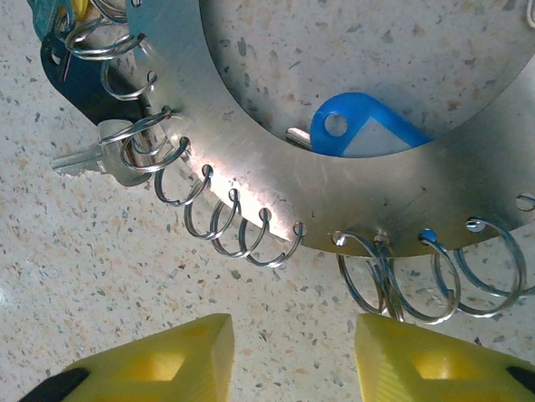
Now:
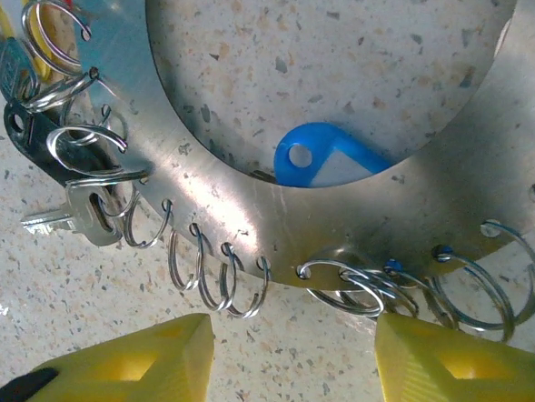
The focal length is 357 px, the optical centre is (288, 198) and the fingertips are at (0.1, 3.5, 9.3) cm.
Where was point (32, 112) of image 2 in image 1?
[68, 48]
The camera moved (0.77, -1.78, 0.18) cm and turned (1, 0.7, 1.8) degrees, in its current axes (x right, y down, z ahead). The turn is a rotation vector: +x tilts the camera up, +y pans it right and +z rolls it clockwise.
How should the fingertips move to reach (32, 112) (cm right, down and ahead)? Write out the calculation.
Match in image 1: (68, 48)
Lens distortion: small
Without the rotation = (68, 48) rotated by (-1, -0.7, -1.8) degrees = (59, 61)
Disparity in y = 61 - 112 = -51 px
Pixels from centre = 61 - 198 = -137 px
Depth = (focal length * move down - pixels from centre * move ahead) / disparity = (357 * (-1.78) - (-137) * 0.18) / (-51) = (-635.46 - (-24.66)) / (-51) = -610.8 / (-51) = 12.0 cm
Right of the camera = (x - centre x) * depth / focal length = (32 - 288) * 12.0 / 357 = -8.6 cm
Down from the camera = (y - centre y) * depth / focal length = (112 - 198) * 12.0 / 357 = -2.9 cm
From the fingertips = (right, down, depth) - fingertips = (-8.6, -2.9, 12.0) - (0.1, 3.5, 9.3) = (-8.7, -6.4, 2.7) cm
Would closing now pinch that exact spot? no
